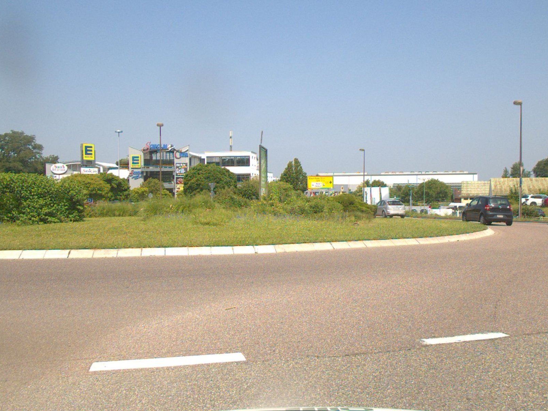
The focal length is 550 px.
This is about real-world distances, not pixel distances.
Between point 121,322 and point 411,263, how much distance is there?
6.38m

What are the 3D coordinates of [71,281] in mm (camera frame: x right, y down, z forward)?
(-3317, 1185, 9226)

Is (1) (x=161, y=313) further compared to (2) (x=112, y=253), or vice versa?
(2) (x=112, y=253)

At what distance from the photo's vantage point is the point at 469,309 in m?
7.09

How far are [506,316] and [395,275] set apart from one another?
302cm

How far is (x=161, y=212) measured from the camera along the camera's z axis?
2038 centimetres

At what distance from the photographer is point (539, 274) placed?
9812mm

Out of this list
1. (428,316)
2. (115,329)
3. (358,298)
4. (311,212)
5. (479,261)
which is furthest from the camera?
(311,212)

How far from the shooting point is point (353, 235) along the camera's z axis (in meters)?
14.8

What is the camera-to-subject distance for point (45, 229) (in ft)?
56.0

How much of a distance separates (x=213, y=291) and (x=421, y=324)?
3.23 meters

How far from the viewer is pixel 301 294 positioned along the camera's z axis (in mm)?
7970

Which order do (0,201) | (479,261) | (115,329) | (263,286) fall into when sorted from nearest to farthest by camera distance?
(115,329)
(263,286)
(479,261)
(0,201)

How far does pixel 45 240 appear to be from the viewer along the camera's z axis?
1423cm

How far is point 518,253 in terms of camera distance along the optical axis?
42.3 ft

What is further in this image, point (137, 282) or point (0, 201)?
point (0, 201)

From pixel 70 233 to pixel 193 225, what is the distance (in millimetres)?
3562

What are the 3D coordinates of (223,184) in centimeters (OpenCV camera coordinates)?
(-558, -219, 6096)

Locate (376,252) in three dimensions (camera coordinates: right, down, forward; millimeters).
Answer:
(2396, 1044, 12860)

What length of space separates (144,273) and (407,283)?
4619mm

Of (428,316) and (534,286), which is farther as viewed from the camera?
(534,286)

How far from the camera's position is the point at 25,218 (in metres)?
19.1

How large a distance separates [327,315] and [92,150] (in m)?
67.9
